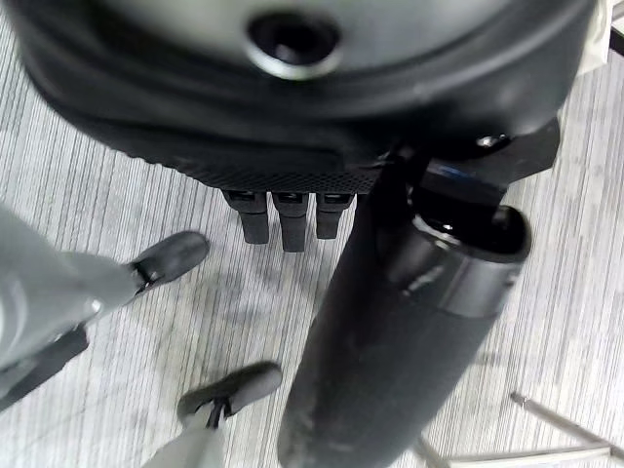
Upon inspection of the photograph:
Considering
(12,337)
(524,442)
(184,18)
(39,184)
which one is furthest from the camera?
(524,442)

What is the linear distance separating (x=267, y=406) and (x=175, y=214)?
45.5 centimetres

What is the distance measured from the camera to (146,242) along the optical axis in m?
0.559

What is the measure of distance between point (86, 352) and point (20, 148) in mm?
379

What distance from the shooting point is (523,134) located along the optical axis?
0.194ft

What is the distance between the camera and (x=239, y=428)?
0.642 m

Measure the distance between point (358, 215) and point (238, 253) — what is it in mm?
567

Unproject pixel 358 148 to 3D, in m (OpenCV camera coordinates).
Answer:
(0.007, -0.021, 0.063)

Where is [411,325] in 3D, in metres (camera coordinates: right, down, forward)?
(0.018, 0.016, 0.061)

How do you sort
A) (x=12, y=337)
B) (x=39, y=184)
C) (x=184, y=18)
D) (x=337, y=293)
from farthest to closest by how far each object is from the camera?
(x=39, y=184), (x=12, y=337), (x=337, y=293), (x=184, y=18)

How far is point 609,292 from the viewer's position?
834 mm

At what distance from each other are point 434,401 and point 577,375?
1.086 m

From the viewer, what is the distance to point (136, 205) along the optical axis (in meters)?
0.548

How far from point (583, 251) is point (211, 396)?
3.285 feet

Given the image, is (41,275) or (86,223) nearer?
(41,275)

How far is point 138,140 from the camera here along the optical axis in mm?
61

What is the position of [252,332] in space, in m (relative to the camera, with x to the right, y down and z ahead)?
(-0.156, 0.187, 0.633)

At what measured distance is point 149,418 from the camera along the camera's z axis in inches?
23.22

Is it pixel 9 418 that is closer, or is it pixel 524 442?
pixel 9 418

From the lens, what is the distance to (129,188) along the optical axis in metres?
0.543

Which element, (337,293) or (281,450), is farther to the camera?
(281,450)

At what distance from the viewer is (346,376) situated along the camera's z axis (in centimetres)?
7.2

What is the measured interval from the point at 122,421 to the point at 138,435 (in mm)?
44
